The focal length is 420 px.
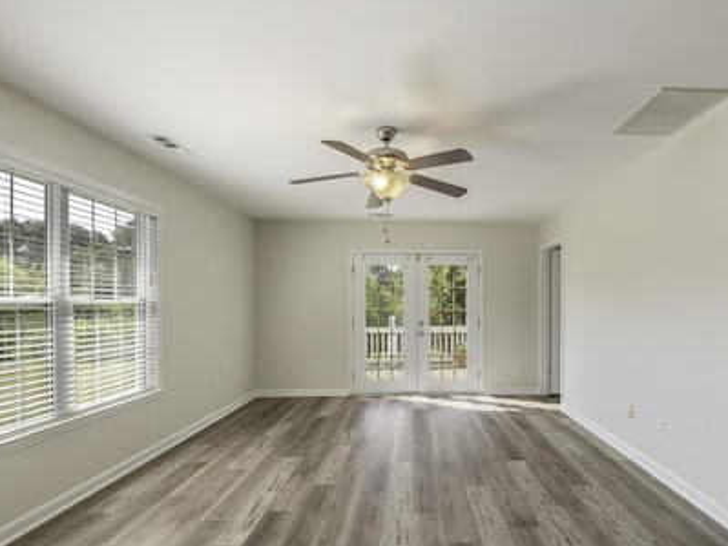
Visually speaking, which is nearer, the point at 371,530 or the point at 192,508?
the point at 371,530

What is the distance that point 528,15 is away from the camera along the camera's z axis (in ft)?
5.72

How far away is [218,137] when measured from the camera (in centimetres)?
325

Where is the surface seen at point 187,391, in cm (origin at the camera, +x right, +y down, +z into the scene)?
(-166, 118, 425)

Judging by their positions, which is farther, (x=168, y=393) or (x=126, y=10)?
(x=168, y=393)

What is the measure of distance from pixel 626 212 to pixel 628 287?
65 centimetres

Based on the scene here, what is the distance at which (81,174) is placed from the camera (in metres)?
3.16

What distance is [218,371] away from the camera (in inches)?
193

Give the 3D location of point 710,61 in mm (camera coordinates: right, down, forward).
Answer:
(1699, -1025, 1904)

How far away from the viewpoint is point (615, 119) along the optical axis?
8.36 feet

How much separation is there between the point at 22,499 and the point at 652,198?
4.53 m

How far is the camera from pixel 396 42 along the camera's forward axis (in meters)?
2.00

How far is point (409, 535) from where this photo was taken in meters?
2.19

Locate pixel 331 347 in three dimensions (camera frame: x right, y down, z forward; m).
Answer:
(-0.40, 1.09, 5.95)

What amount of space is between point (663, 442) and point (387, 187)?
270 centimetres

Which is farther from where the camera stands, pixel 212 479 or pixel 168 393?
pixel 168 393

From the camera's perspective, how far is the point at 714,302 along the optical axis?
7.42 feet

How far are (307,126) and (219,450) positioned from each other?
111 inches

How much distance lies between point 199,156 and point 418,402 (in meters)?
3.68

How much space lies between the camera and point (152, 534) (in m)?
2.42

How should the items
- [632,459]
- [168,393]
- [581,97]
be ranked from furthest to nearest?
1. [168,393]
2. [632,459]
3. [581,97]

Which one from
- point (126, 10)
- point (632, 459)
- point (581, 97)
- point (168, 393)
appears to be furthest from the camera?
point (168, 393)

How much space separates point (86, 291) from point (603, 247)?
427cm
